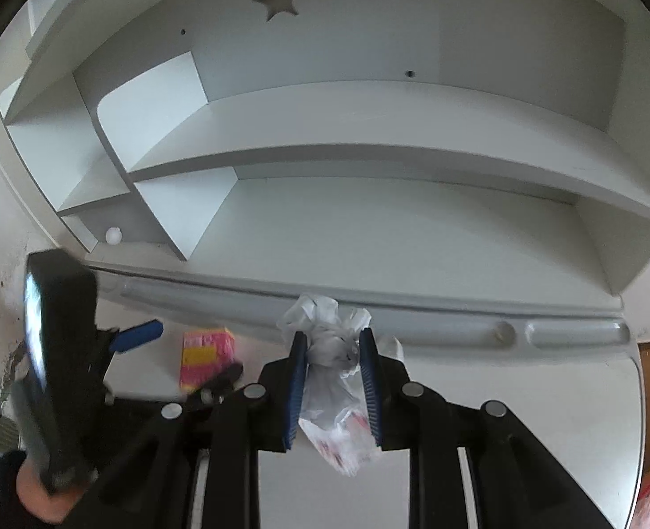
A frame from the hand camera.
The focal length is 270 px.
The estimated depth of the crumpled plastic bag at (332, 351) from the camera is 11.7 centimetres.
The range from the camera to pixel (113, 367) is 20.9 centimetres.
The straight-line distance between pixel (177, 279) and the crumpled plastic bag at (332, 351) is 22.3 centimetres.
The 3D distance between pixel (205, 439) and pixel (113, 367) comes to 24.9 centimetres.
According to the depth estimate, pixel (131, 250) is 31.0 centimetres from the camera.
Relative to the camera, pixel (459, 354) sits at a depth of 18.0 centimetres.
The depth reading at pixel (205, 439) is 6.1 centimetres.
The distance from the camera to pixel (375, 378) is 8.3 centimetres.
